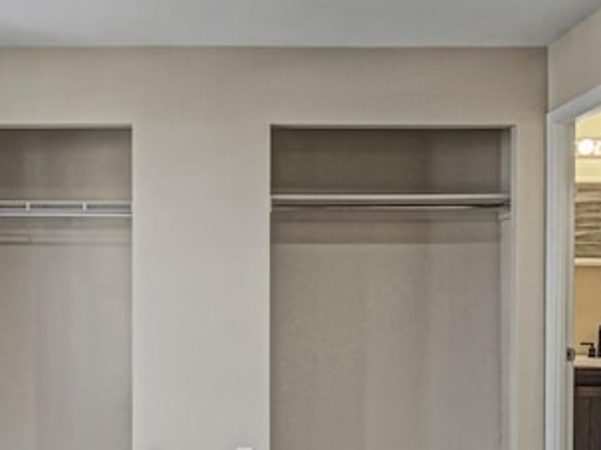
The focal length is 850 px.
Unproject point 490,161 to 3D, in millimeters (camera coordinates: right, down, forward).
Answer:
(1061, -348, 5030)

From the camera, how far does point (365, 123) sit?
175 inches

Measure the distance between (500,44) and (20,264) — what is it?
9.18ft

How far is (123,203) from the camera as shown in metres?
4.59

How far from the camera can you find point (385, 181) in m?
4.99

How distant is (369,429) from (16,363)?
2042 mm

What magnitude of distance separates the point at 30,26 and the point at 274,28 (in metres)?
1.14

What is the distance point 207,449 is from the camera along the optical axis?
4189 millimetres

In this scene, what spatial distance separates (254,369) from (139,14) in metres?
1.78

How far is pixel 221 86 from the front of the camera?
4.36 meters

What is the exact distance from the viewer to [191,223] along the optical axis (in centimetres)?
428

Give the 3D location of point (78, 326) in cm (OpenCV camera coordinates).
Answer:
(-126, 57, 472)

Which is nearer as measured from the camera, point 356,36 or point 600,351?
point 356,36

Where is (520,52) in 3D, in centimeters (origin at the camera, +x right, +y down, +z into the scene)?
(109, -86, 455)

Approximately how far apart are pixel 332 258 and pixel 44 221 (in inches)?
64.8

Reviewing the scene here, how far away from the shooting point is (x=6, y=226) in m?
4.69

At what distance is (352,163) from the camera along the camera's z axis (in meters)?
4.97

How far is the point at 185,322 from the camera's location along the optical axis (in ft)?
13.9

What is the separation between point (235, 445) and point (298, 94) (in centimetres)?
180

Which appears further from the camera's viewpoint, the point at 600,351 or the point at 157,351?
the point at 600,351
